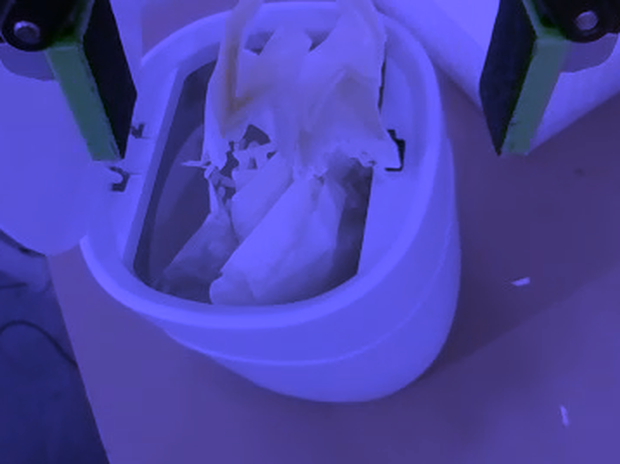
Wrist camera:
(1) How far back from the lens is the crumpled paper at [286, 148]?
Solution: 19.3 cm
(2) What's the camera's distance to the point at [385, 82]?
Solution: 22.1 cm
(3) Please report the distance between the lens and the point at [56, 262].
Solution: 39.2 cm
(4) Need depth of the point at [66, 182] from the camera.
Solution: 19.6 cm
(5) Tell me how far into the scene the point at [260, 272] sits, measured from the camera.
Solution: 20.4 cm
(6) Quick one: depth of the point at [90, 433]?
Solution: 130.5 cm
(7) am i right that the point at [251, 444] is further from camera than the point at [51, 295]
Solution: Nope
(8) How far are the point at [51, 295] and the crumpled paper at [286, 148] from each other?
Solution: 147.6 cm
